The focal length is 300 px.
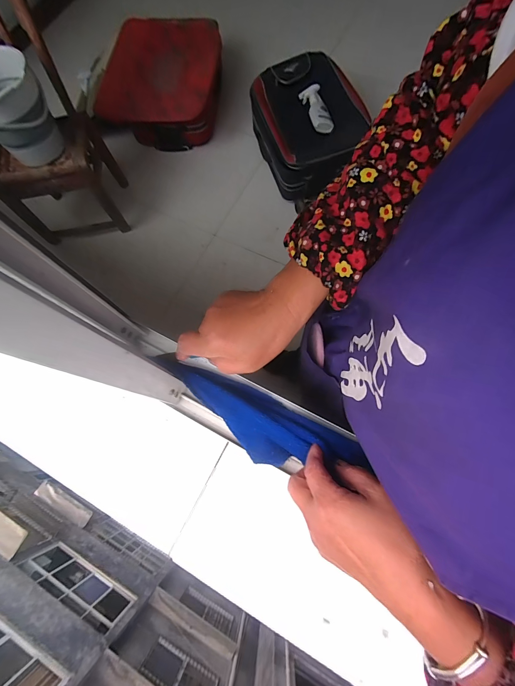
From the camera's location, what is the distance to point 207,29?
47.93 inches

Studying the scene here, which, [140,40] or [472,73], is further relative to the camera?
[140,40]

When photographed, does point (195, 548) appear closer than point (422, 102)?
No

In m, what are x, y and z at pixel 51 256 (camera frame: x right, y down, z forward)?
(-0.829, -0.346, 1.221)

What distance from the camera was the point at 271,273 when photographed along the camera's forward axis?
130.3cm

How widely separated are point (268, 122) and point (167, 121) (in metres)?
0.41

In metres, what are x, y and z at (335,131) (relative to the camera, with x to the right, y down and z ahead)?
(0.304, -0.823, 1.178)

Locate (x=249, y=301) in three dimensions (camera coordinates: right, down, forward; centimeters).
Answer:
(-0.7, -3.8, 27.4)

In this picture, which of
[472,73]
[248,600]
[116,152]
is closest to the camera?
[472,73]

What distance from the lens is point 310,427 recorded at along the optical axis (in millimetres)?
315

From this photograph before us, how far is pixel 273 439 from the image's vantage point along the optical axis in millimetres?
325

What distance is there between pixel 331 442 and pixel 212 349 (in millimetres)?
152

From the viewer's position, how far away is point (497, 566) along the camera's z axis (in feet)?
0.49

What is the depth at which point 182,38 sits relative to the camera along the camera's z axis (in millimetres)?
1202

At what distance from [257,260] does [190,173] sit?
1.911 feet

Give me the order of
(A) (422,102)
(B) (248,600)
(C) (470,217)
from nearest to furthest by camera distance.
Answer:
(C) (470,217) → (A) (422,102) → (B) (248,600)

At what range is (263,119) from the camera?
3.896 feet

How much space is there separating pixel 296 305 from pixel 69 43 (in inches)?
81.01

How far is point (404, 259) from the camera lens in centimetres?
17.6

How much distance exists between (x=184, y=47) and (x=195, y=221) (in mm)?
651

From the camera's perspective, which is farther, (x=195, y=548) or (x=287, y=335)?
(x=195, y=548)

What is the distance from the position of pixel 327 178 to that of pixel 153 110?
0.73 metres

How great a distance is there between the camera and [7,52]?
2.572 ft
